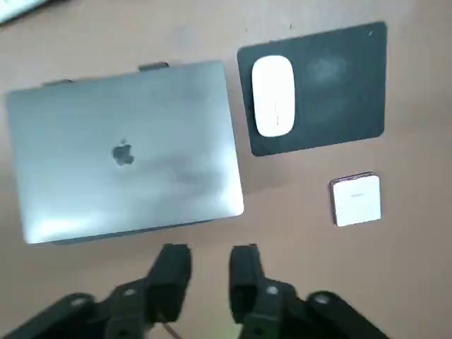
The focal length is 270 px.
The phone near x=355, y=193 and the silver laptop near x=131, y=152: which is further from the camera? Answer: That's the phone.
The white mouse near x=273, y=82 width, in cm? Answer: Around 5.7 centimetres, I'd say.
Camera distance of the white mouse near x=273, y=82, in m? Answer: Approximately 0.373 metres.
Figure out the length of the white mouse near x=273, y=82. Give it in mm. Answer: It measures roughly 111 millimetres.
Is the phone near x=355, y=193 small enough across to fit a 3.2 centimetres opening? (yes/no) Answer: No
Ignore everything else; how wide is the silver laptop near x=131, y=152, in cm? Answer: About 20.9 centimetres.
